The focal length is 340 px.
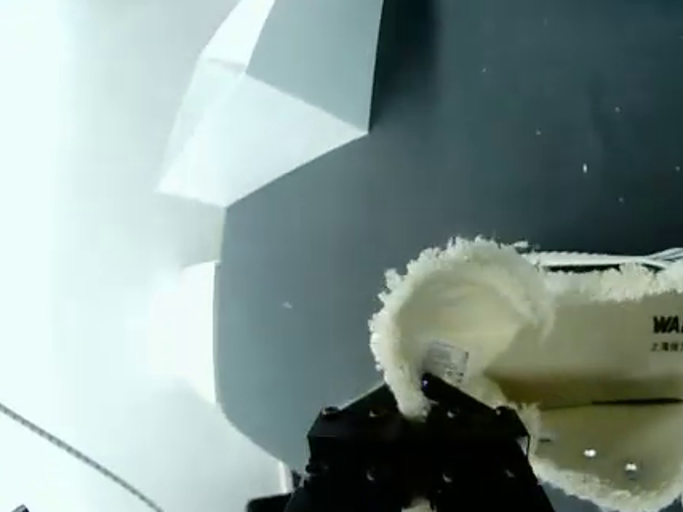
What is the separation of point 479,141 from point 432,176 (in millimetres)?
47

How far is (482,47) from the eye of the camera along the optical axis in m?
0.235

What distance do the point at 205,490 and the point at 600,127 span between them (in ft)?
5.632

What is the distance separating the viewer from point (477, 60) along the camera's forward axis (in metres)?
0.237

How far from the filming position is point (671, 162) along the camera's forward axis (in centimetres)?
12.0

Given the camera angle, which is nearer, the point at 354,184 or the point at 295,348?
the point at 354,184

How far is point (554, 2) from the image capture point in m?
0.181

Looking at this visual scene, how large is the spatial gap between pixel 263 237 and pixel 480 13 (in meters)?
0.380

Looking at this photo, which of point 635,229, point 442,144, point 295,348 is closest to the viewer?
point 635,229

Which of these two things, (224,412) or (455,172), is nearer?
(455,172)

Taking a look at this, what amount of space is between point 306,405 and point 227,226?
355 mm

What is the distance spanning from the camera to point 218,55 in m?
0.556

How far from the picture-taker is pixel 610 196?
5.93 inches

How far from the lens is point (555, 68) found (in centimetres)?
18.2

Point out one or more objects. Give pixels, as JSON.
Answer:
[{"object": "shoe tongue", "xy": [448, 330]}]

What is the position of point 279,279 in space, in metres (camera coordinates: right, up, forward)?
(-0.078, -0.028, 0.414)

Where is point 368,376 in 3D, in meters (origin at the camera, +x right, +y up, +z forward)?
(0.021, -0.104, 0.280)

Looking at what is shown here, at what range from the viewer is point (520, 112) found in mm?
203
